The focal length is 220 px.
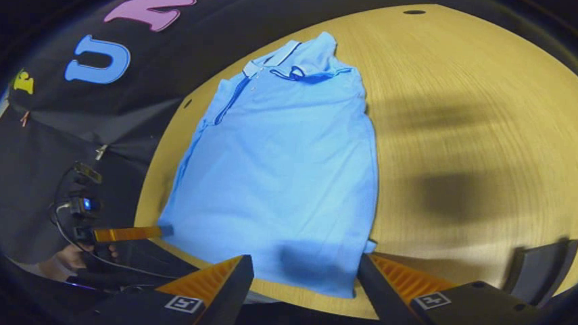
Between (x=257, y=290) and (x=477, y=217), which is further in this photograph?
(x=257, y=290)

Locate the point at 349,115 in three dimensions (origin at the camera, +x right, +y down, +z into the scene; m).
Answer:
(0.068, -0.062, 0.235)

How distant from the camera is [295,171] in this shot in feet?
0.819

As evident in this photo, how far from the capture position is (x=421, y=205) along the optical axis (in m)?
0.150

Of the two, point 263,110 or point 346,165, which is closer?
point 346,165

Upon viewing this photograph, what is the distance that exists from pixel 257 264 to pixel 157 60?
0.824 meters

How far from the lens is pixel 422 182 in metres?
0.157

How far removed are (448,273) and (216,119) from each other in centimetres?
50.8

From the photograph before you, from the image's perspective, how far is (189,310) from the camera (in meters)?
0.061

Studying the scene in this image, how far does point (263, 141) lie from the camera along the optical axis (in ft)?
1.027

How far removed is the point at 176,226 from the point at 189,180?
117 mm

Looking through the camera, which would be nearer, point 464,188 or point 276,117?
point 464,188

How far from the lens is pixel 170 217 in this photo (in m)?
0.430

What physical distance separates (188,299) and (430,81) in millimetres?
292

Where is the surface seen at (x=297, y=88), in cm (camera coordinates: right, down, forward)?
(1.1, -13.2, 31.9)

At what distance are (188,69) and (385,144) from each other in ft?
2.737

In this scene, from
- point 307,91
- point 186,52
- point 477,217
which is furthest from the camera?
point 186,52

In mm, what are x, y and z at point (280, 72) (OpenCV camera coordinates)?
(-18, -188, 367)

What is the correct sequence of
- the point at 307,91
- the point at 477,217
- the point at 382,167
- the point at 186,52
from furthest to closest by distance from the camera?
1. the point at 186,52
2. the point at 307,91
3. the point at 382,167
4. the point at 477,217

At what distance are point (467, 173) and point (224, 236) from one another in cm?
30.3

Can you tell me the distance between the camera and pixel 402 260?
0.138 meters

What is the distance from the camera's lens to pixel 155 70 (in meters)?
0.655

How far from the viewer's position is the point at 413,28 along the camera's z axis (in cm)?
23.7
